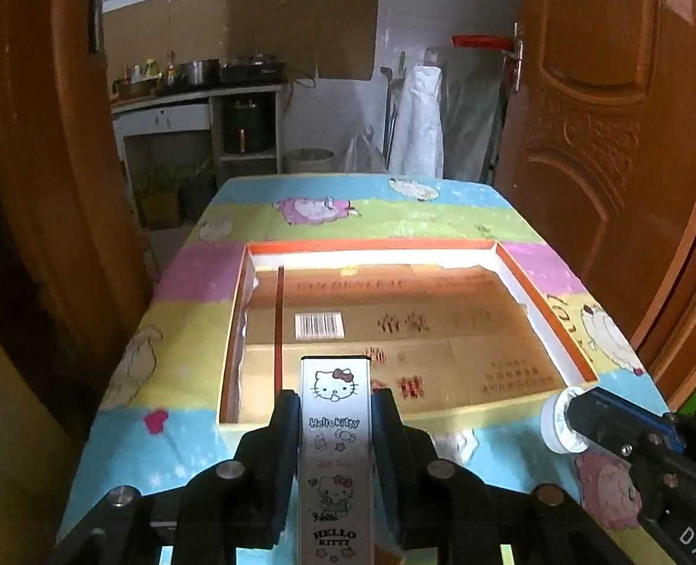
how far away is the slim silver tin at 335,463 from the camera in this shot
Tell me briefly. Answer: I'd say 103 millimetres.
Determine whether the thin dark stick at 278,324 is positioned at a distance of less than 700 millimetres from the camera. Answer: yes
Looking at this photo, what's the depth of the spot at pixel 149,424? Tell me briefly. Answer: Roughly 229 millimetres.
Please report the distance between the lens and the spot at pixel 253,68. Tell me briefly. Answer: That's 1444 millimetres.
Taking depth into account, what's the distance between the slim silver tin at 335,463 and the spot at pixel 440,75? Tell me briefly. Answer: About 1585 millimetres apart.
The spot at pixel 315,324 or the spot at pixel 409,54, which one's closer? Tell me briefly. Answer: The spot at pixel 315,324 is the nearer one.
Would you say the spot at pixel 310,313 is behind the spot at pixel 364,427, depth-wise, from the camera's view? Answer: yes
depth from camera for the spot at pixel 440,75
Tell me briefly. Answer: 1321 millimetres from the camera.
